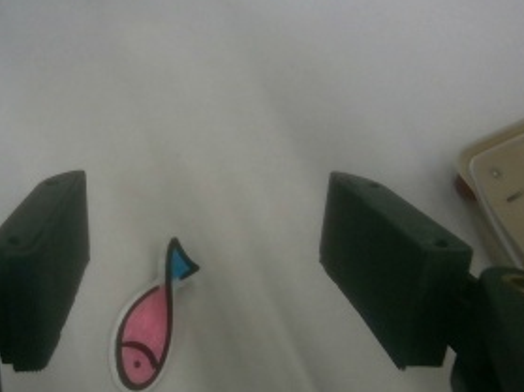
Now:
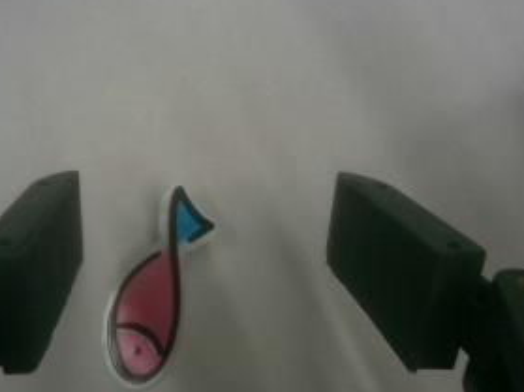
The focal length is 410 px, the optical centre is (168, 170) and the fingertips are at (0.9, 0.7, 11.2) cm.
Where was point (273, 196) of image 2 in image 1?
[244, 248]
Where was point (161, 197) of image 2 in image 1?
[160, 245]
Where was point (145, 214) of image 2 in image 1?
[147, 258]
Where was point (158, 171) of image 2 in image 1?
[156, 226]
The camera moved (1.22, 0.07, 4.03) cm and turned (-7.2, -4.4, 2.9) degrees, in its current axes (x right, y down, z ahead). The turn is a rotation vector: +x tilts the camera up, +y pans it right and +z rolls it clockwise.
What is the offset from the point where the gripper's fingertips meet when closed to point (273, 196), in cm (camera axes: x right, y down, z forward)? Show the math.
In image 1: (244, 248)
Lens distortion: small
With the camera's turn undone = (244, 248) rotated by (7.2, 4.4, -2.9) degrees = (278, 192)
Disparity in x = 278 - 273 = 5 px, too small to triangulate
Estimated depth: about 12.9 cm
Right of the camera = (x - centre x) * depth / focal length = (273 - 168) * 12.9 / 410 = 3.3 cm
Down from the camera = (y - centre y) * depth / focal length = (196 - 170) * 12.9 / 410 = 0.8 cm
Offset = (right, down, depth) - fingertips = (3.3, 0.8, 12.9) - (0.9, 0.7, 11.2) = (2.4, 0.1, 1.7) cm
Between the fingers? no
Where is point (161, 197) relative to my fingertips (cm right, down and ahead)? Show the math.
In image 1: (160, 245)
Lens distortion: small
With the camera's turn undone = (160, 245) rotated by (7.2, 4.4, -2.9) degrees = (194, 192)
Disparity in x = 194 - 161 = 33 px
Pixels from centre = 194 - 168 = 26 px
Depth = (focal length * move right - pixels from centre * move ahead) / disparity = (410 * 1.22 - 26 * 4.03) / 33 = (500.2 - 104.78) / 33 = 395.42 / 33 = 12.0 cm
Right of the camera = (x - centre x) * depth / focal length = (161 - 168) * 12.0 / 410 = -0.2 cm
Down from the camera = (y - centre y) * depth / focal length = (197 - 170) * 12.0 / 410 = 0.8 cm
Offset = (right, down, depth) - fingertips = (-0.2, 0.8, 12.0) - (0.9, 0.7, 11.2) = (-1.1, 0.1, 0.8) cm
Between the fingers? maybe
